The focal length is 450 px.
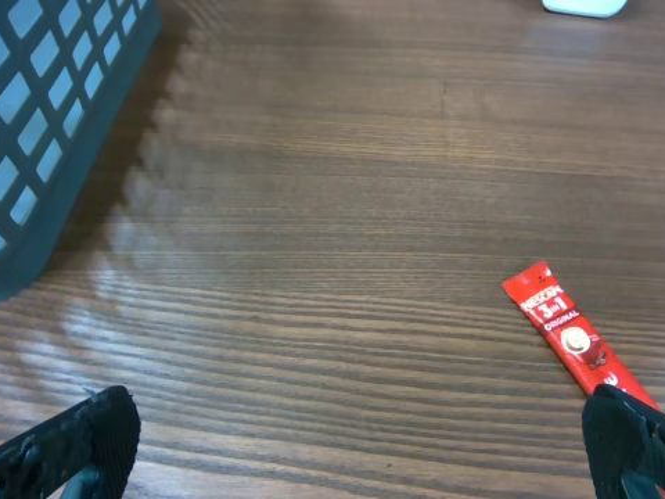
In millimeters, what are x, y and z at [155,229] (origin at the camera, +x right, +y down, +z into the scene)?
(-117, -13, 309)

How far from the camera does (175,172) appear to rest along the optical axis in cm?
33.5

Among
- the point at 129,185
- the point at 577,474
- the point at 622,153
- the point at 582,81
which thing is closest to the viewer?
the point at 577,474

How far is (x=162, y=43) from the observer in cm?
41.6

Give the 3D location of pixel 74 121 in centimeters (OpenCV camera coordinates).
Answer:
(-16.0, -8.0, 28.9)

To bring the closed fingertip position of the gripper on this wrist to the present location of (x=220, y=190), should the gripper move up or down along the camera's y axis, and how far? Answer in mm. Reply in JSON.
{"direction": "up", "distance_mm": 76}

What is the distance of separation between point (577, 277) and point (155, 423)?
10.72 inches

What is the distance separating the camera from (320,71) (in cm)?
40.0

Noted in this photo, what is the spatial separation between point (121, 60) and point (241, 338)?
23.3 centimetres

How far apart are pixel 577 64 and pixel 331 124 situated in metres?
0.253

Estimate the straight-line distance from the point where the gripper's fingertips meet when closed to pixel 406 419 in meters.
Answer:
0.164

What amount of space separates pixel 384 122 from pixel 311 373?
214mm

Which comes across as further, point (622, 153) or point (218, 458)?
point (622, 153)

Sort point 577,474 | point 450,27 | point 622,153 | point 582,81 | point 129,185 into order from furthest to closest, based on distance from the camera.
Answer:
point 450,27
point 582,81
point 622,153
point 129,185
point 577,474

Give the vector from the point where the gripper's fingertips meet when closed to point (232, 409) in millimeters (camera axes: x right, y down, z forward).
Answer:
(-60, 53, 152)

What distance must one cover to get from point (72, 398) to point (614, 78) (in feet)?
1.639

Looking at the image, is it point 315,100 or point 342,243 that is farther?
point 315,100

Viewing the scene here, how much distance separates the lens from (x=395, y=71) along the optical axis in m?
0.403

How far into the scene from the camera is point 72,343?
26.6 cm

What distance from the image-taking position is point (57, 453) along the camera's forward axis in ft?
0.246

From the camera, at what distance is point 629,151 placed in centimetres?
35.6

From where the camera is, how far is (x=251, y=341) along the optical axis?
267 millimetres

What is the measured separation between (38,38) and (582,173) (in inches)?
14.48

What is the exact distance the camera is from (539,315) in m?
0.269

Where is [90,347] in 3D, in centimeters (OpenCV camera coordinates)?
(-13.8, 5.6, 26.5)

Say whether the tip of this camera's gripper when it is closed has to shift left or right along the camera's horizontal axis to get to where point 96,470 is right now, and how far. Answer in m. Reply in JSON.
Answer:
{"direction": "left", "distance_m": 0.049}
